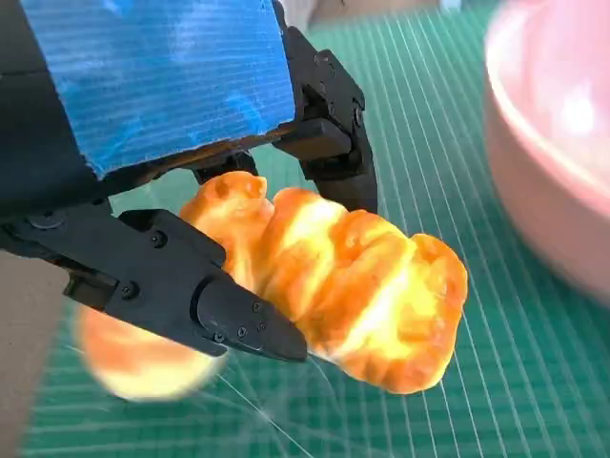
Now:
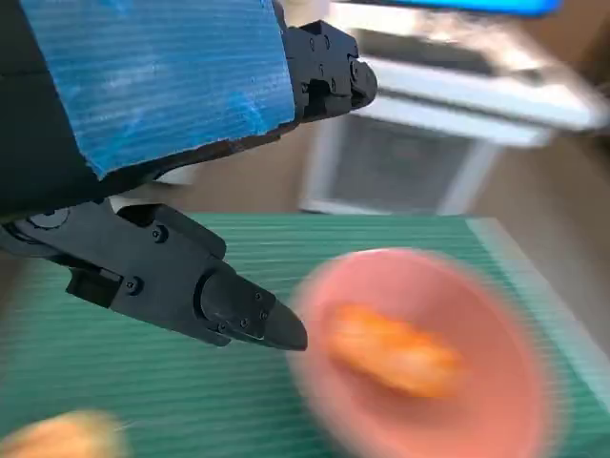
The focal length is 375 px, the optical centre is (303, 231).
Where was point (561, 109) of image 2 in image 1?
out of view
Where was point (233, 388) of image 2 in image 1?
hidden
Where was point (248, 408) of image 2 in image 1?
hidden
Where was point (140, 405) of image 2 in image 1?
hidden
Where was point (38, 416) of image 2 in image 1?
hidden
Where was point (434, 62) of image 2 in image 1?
out of view
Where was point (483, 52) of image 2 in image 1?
out of view
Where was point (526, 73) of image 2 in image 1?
out of view
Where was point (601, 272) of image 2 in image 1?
out of view
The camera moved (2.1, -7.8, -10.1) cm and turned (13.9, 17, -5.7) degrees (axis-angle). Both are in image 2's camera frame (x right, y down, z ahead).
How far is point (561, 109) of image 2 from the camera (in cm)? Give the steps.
In image 1: out of view, so can't triangulate
Estimated depth: about 95.7 cm
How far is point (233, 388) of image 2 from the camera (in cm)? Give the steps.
In image 1: hidden, so can't triangulate
Estimated depth: about 32.4 cm
